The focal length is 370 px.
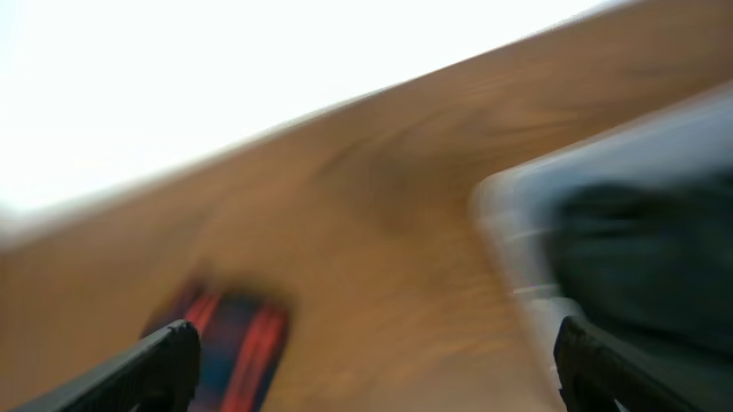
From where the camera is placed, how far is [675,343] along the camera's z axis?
320mm

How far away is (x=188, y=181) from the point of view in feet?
1.764

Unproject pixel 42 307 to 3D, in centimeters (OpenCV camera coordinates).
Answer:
(-45.6, 14.0, 51.3)

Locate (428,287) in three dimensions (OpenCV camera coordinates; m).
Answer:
(0.063, 0.086, 0.397)

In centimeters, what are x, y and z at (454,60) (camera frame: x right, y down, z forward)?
(11.3, -19.6, 49.4)

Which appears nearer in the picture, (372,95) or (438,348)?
(438,348)

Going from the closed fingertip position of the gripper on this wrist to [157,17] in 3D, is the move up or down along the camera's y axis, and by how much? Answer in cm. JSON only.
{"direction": "up", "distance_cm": 21.7}

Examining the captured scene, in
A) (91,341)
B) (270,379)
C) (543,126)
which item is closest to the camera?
(270,379)

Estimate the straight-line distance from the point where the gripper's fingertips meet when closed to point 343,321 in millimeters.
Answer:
324

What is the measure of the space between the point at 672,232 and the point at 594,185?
8.0 cm

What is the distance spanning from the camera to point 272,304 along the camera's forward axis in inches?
17.02

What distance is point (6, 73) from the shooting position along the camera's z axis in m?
0.373

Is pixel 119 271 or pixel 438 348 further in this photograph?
pixel 119 271

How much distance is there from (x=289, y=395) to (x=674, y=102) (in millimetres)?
527

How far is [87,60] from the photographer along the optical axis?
0.376m

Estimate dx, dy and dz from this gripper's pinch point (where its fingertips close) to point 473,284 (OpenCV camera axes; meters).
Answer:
(0.110, 0.047, 0.292)

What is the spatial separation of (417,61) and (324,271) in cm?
29.1

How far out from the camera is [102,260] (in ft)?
1.707

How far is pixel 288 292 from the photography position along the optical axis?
433 mm

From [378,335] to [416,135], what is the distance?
0.807 feet

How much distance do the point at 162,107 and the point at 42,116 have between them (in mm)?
127

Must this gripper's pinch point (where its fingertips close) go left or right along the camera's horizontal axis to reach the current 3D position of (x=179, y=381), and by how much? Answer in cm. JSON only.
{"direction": "left", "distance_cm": 4.5}

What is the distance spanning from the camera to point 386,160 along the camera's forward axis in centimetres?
47.0

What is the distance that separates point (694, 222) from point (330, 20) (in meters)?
0.417

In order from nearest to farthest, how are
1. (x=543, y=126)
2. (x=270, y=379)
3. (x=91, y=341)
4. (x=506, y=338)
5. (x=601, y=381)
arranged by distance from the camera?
1. (x=601, y=381)
2. (x=506, y=338)
3. (x=270, y=379)
4. (x=543, y=126)
5. (x=91, y=341)

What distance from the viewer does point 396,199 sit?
446 mm

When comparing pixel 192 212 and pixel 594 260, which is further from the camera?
pixel 192 212
